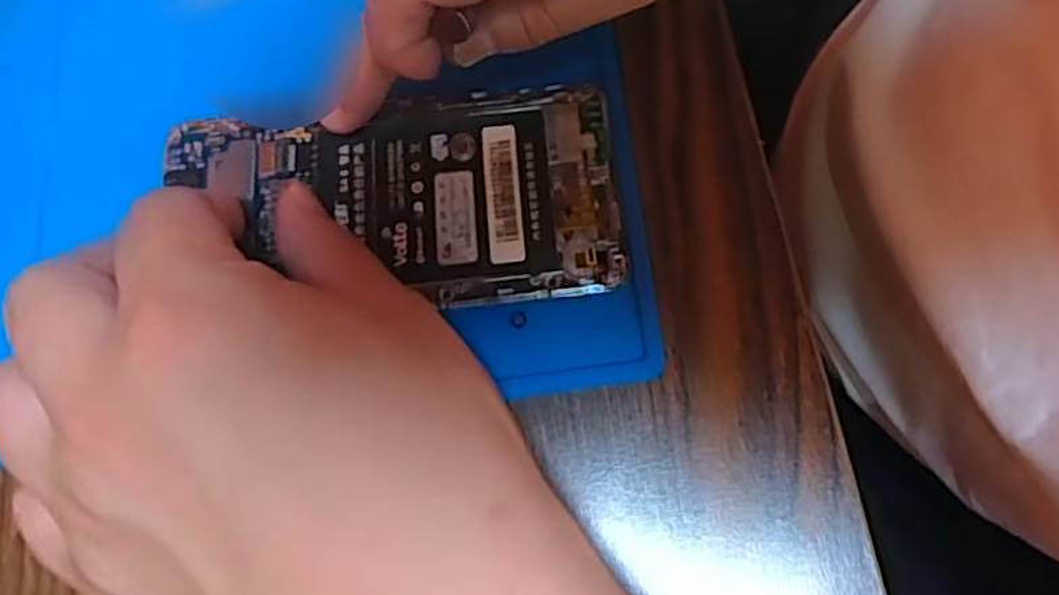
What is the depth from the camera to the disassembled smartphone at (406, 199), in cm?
24.4
